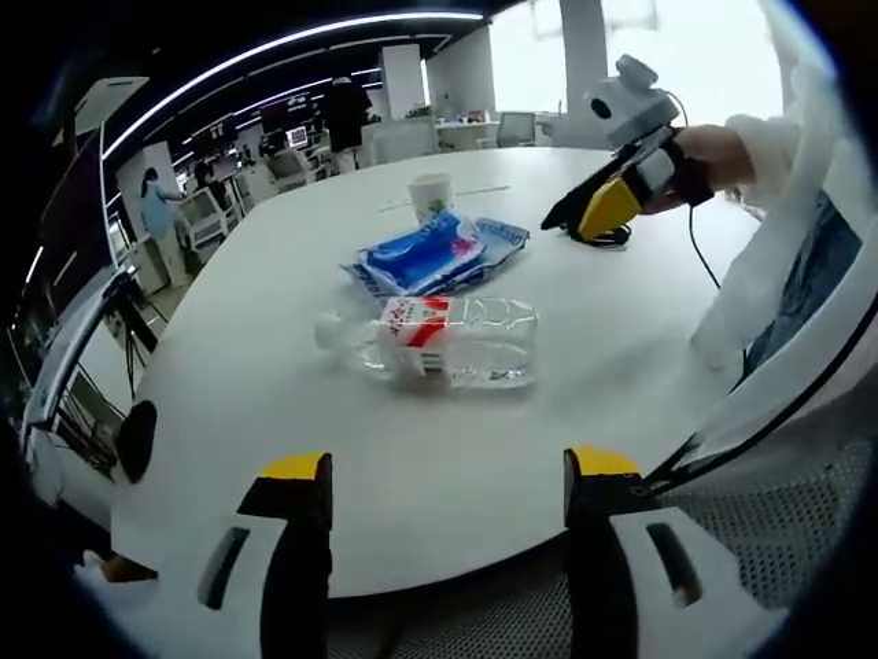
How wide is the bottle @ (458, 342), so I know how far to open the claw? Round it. About 6 cm across.
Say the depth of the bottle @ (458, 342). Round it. Roughly 19 cm.
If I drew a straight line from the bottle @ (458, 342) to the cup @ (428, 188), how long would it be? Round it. Close to 27 cm.
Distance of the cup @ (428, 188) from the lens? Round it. 37 cm.
